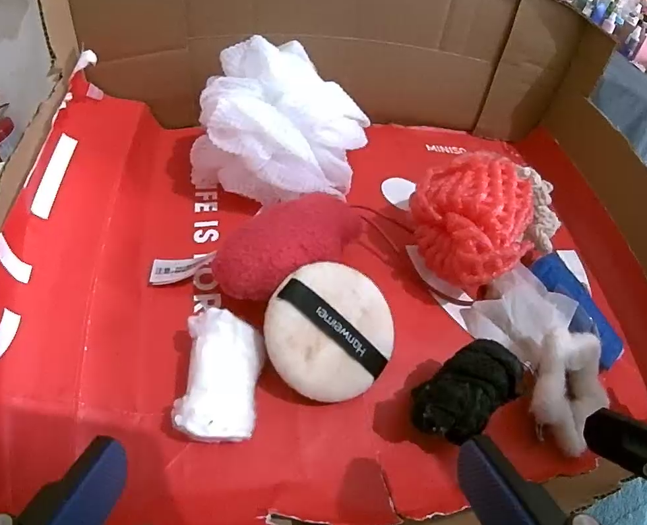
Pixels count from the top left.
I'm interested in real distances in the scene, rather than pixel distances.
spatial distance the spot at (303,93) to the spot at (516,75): 0.18 m
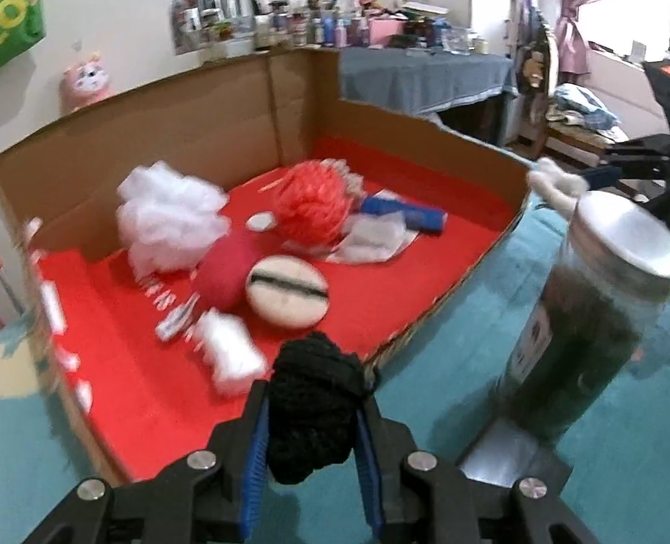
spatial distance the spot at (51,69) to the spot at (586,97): 2.46 m
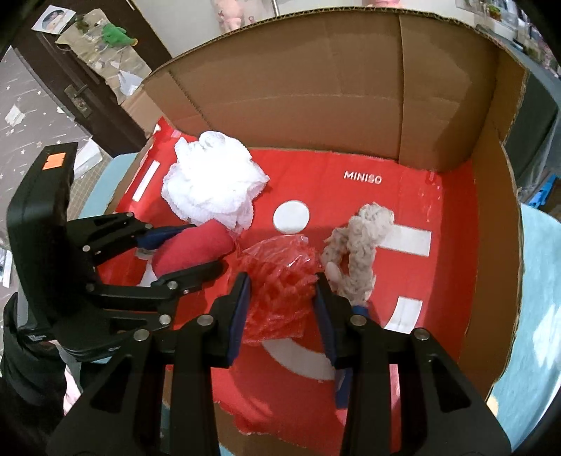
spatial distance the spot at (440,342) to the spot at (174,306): 0.18 m
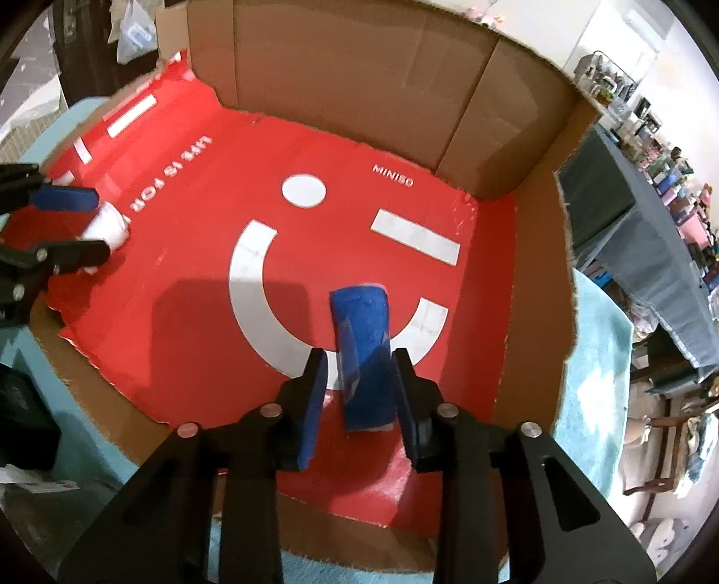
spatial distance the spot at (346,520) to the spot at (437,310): 0.13 m
